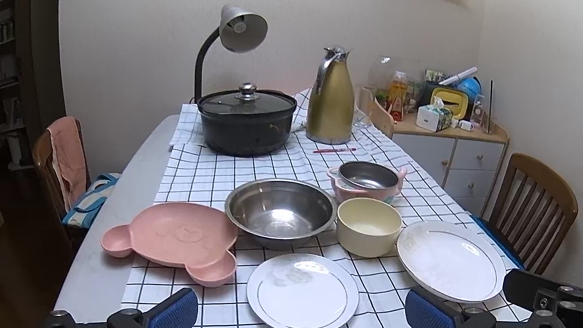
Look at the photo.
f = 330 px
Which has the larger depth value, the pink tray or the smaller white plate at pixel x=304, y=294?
The pink tray.
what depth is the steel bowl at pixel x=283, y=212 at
0.595 m.
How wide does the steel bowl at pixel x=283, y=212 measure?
0.177 m.
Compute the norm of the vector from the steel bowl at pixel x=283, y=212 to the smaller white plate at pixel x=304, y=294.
0.200 m.
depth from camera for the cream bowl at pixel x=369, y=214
0.567 m.
